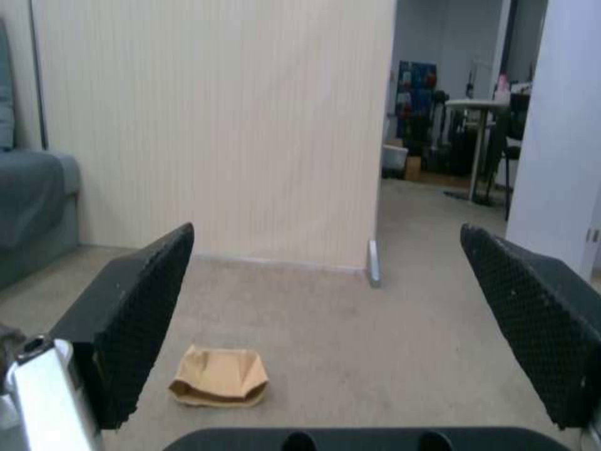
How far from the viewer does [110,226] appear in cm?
128.0

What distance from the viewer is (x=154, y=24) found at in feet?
3.659

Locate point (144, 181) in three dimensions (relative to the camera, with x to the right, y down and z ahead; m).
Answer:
(-0.633, -0.138, 1.242)

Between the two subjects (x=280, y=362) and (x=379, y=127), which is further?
(x=379, y=127)

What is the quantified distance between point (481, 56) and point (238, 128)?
5661mm

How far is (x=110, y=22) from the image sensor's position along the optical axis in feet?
3.659

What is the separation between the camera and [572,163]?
1.386 meters

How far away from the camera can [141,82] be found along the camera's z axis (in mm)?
1161

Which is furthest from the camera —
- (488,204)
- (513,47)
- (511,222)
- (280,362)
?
(513,47)

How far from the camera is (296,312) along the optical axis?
3.145 ft

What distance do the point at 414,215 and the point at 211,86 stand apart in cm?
171.7

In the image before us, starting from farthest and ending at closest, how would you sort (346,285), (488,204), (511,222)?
(488,204)
(511,222)
(346,285)

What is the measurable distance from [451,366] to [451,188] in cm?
312.1

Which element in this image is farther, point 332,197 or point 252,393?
point 332,197

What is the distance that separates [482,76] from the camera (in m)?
5.152

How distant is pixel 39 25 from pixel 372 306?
141.9cm

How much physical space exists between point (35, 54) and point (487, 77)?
19.353 feet

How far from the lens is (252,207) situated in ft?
4.155

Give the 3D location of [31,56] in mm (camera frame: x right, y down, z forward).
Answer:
(-998, -475, 1134)

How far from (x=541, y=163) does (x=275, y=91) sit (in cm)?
136.7

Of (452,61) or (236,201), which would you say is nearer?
(236,201)

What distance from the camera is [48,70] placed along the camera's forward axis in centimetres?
114.9

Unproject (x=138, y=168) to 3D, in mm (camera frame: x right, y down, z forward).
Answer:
(-651, -175, 1232)
